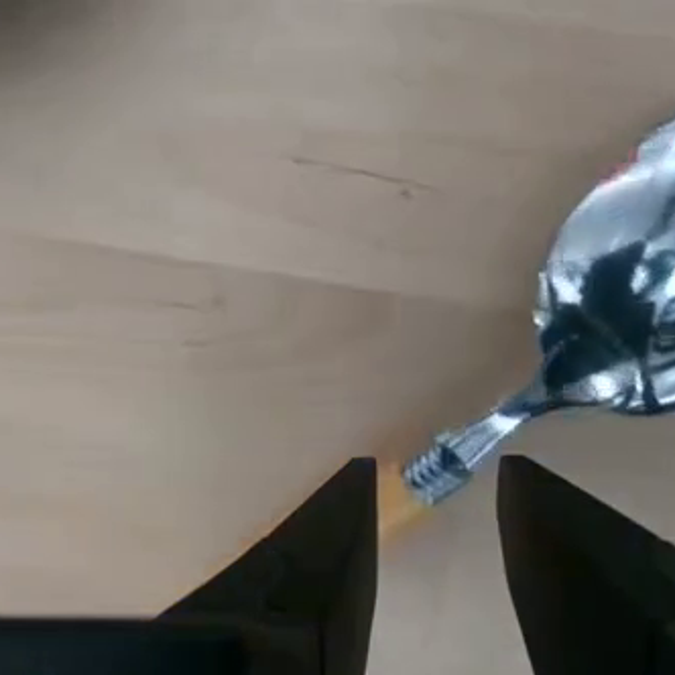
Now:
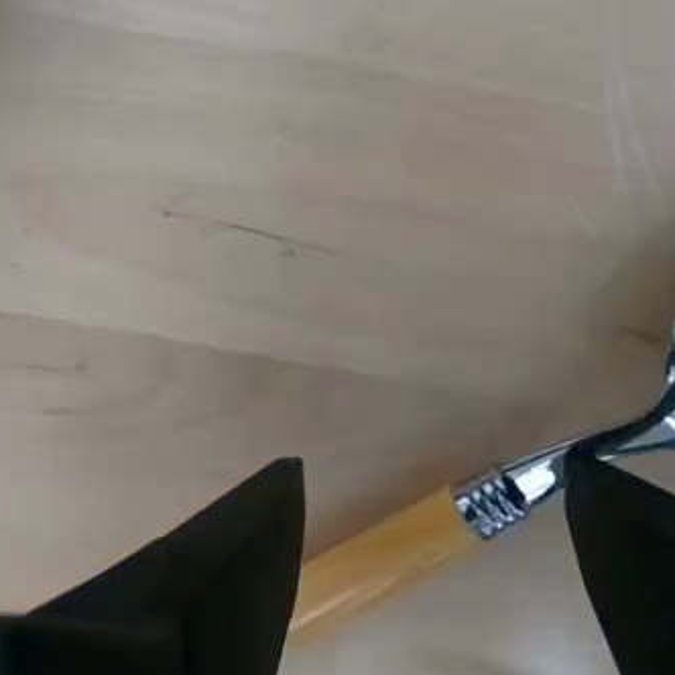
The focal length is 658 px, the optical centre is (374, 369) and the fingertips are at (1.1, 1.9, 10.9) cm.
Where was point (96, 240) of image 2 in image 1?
[232, 189]
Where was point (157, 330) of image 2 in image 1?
[280, 268]
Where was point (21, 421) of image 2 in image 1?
[163, 353]
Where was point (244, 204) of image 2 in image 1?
[366, 150]
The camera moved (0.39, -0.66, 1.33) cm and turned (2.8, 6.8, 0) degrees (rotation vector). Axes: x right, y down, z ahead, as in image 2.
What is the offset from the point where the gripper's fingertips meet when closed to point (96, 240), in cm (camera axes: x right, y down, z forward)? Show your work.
Same point in image 1: (232, 189)
Lens distortion: small
Without the rotation = (232, 189) rotated by (-2.8, -6.8, 0) degrees = (150, 218)
Shift in x = 150 - 96 = 54 px
Pixels from centre = 150 - 374 = -224 px
Depth = (focal length * move right - pixels from centre * move ahead) / shift = (658 * 0.39 - (-224) * 1.33) / 54 = (256.62 - (-297.92)) / 54 = 554.54 / 54 = 10.3 cm
Right of the camera = (x - centre x) * depth / focal length = (96 - 374) * 10.3 / 658 = -4.4 cm
Down from the camera = (y - centre y) * depth / focal length = (240 - 369) * 10.3 / 658 = -2.0 cm
Offset = (right, down, depth) - fingertips = (-4.4, -2.0, 10.3) - (1.1, 1.9, 10.9) = (-5.5, -3.9, -0.6) cm
Would the fingertips close on that exact spot? no
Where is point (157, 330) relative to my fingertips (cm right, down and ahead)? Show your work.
Same point in image 1: (280, 268)
Lens distortion: small
Without the rotation = (280, 268) rotated by (-2.8, -6.8, 0) degrees = (199, 299)
Shift in x = 199 - 157 = 42 px
Pixels from centre = 199 - 374 = -175 px
Depth = (focal length * move right - pixels from centre * move ahead) / shift = (658 * 0.39 - (-175) * 1.33) / 42 = (256.62 - (-232.75)) / 42 = 489.37 / 42 = 11.7 cm
Right of the camera = (x - centre x) * depth / focal length = (157 - 374) * 11.7 / 658 = -3.9 cm
Down from the camera = (y - centre y) * depth / focal length = (330 - 369) * 11.7 / 658 = -0.7 cm
Offset = (right, down, depth) - fingertips = (-3.9, -0.7, 11.7) - (1.1, 1.9, 10.9) = (-5.0, -2.6, 0.8) cm
Would the fingertips close on that exact spot? no
